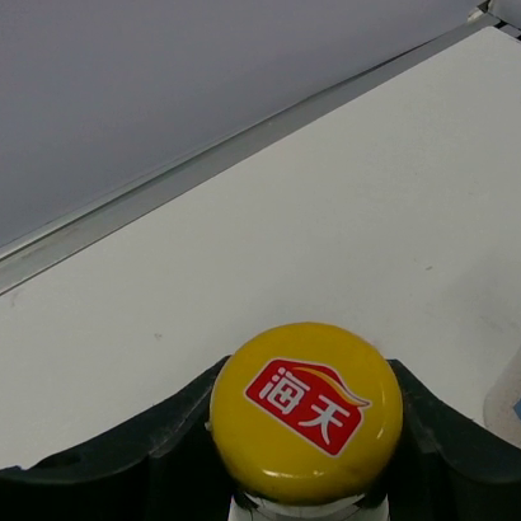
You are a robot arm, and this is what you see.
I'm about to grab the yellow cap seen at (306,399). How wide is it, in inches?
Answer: 1.2 in
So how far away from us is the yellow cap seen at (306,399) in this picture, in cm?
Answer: 7.5 cm
